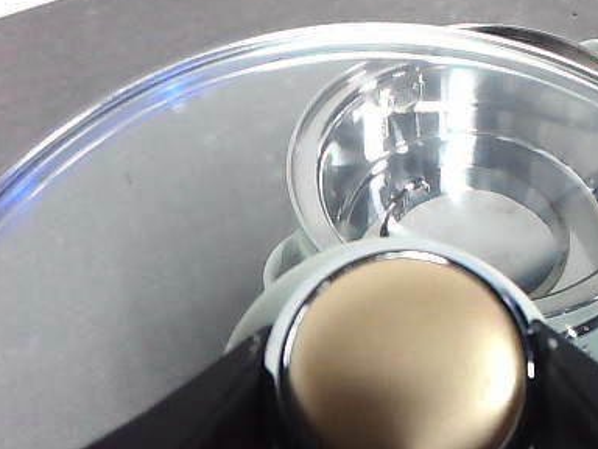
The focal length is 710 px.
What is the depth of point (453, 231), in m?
0.511
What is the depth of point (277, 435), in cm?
10.9
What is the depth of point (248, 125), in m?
0.650
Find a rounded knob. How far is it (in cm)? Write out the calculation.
Pixel: (407, 364)
Edge pixels: (288, 375), (525, 375)
Size in the image = 525 - 288 = 237 px
Real size: about 3.6 cm
Distance = focal length * real size / size in the image = 710 * 3.6 / 237 = 10.8 cm
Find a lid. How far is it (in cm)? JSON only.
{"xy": [98, 278], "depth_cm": 55.7}
